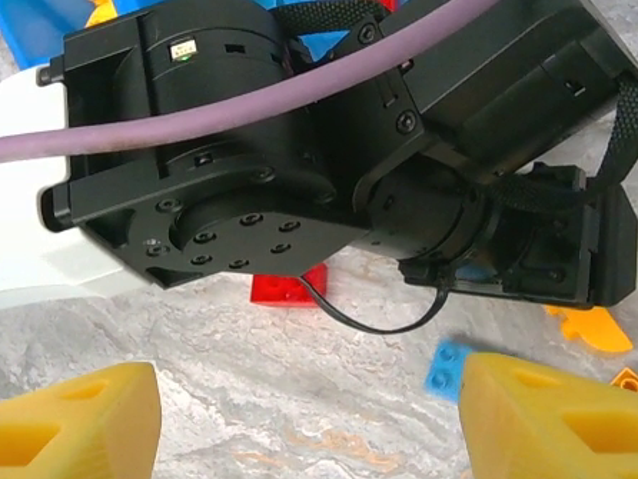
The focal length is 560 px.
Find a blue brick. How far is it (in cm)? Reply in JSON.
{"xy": [445, 371], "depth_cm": 32.9}
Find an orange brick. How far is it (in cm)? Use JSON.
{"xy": [587, 326], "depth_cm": 30.6}
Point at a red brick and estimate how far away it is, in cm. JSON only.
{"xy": [289, 288], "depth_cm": 38.1}
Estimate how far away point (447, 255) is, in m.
0.23
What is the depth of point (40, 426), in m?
0.07
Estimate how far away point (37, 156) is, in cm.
13.9
